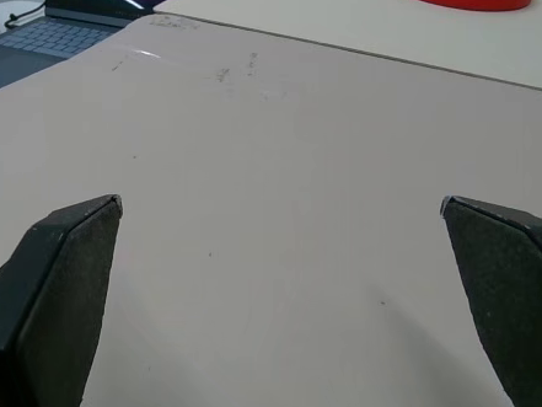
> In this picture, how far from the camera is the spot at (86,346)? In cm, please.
Estimated at 8.1 cm.
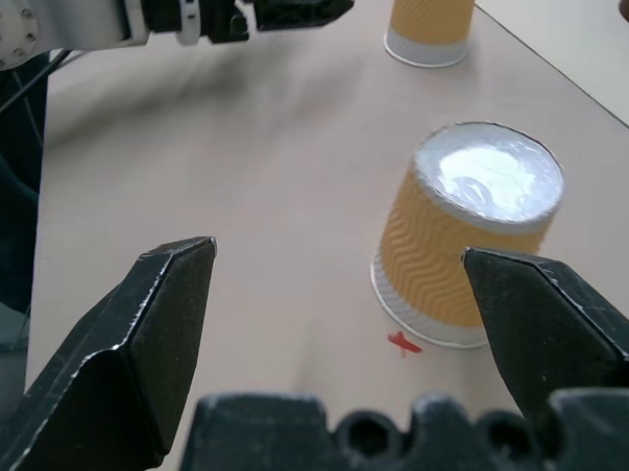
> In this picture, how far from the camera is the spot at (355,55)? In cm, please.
Estimated at 35.0 cm.
